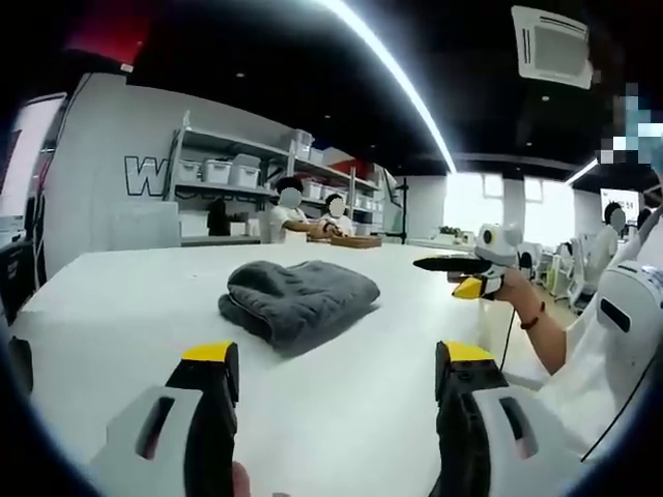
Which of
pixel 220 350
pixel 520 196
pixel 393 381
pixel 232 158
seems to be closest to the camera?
pixel 220 350

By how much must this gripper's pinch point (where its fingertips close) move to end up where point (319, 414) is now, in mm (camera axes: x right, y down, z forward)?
(-10, 84, 16)

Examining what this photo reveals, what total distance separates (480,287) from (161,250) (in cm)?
118.9

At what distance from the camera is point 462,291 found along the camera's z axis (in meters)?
0.269

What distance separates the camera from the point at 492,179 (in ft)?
14.853

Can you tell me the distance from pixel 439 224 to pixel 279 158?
4430mm

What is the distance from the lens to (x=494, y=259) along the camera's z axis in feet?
1.025

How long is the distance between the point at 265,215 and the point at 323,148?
2.784 m

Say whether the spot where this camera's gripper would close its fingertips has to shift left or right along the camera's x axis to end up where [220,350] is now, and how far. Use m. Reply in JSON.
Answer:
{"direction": "left", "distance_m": 0.056}

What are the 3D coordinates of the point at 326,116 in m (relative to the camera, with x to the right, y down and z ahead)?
(-0.142, -2.186, 3.144)

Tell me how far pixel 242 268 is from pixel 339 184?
4145 mm

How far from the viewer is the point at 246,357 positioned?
0.208 metres

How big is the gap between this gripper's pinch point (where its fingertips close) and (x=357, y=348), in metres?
0.152

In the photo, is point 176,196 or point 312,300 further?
point 176,196

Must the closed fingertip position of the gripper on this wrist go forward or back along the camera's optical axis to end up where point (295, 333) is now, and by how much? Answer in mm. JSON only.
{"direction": "forward", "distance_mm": 106}

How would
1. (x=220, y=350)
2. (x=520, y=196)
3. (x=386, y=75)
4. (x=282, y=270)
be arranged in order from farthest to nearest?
(x=520, y=196) > (x=386, y=75) > (x=282, y=270) > (x=220, y=350)

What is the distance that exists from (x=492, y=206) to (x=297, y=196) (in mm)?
5242

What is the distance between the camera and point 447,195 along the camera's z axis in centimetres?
524.9

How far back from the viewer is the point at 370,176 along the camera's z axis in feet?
16.440

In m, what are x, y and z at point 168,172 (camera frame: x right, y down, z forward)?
(-1.997, -0.916, 1.935)

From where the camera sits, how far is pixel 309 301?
0.266 meters

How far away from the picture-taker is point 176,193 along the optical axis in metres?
2.133

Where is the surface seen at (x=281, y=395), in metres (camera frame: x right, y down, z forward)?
(-0.048, 0.130, 0.160)

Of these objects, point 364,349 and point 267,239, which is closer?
point 364,349

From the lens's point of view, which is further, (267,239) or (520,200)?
(520,200)

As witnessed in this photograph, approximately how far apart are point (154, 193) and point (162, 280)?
2.412 meters

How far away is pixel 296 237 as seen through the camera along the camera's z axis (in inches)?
72.21
